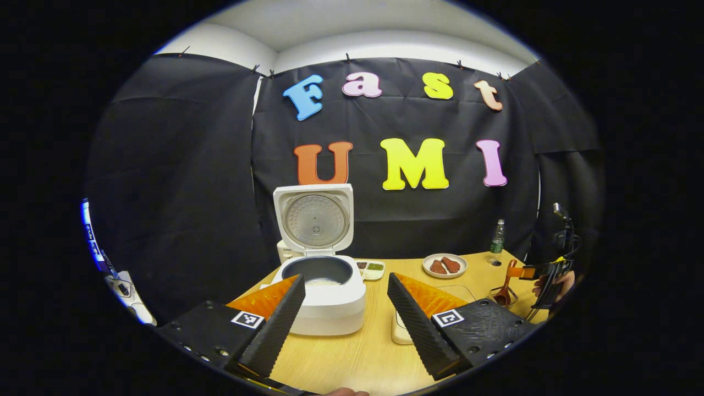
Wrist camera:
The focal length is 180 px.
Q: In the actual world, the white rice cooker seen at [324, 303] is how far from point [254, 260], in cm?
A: around 78.4 centimetres
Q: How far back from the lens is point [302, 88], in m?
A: around 0.838 metres
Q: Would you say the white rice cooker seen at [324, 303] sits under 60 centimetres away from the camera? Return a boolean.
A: true
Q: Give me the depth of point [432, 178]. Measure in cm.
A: around 80.0 centimetres
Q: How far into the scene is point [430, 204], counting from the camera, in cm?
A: around 81.1 centimetres
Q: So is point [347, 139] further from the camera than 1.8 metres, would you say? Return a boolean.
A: false
